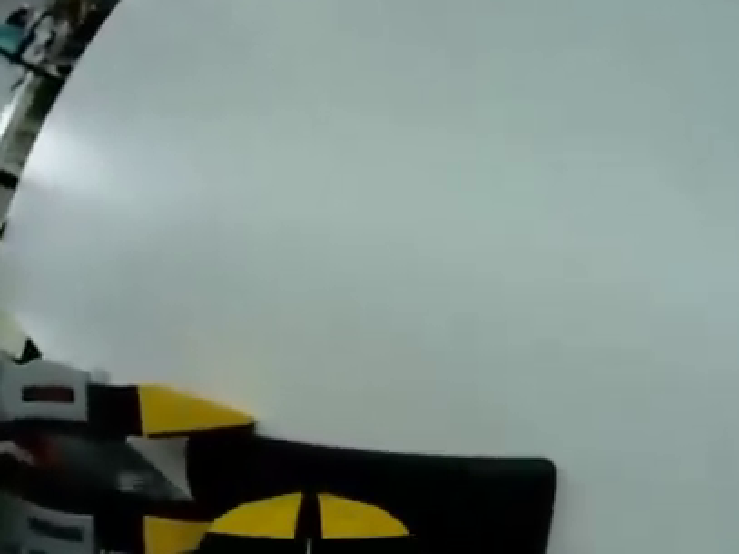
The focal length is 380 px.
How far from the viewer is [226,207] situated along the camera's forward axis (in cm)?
20.0

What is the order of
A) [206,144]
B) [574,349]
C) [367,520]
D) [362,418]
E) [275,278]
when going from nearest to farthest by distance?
[367,520] → [574,349] → [362,418] → [275,278] → [206,144]

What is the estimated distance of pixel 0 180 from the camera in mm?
616

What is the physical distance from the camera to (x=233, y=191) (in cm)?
20.1

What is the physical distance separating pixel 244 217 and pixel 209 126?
0.091 meters

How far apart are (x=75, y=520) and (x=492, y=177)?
218 mm

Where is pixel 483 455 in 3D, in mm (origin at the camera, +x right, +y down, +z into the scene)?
(42, 60, 120)

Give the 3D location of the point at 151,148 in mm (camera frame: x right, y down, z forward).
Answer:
(-168, -108, 259)

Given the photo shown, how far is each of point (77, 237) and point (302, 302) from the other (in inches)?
10.91

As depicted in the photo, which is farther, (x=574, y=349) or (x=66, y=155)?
(x=66, y=155)

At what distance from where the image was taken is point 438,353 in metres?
0.137

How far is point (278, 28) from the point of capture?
0.233 m

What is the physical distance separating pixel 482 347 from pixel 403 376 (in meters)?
0.031

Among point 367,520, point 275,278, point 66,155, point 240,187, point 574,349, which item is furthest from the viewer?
point 66,155

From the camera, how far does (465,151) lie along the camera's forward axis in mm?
153

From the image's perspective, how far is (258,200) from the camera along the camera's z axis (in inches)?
7.53

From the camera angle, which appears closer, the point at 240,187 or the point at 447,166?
the point at 447,166

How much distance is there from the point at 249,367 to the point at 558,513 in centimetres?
14.4

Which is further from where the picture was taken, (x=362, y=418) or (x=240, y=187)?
(x=240, y=187)

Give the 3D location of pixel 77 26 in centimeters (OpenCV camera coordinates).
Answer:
(-152.3, -149.4, 134.4)

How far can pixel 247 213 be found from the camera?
0.192 metres

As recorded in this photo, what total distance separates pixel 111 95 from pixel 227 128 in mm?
282

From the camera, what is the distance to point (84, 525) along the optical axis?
0.096 meters
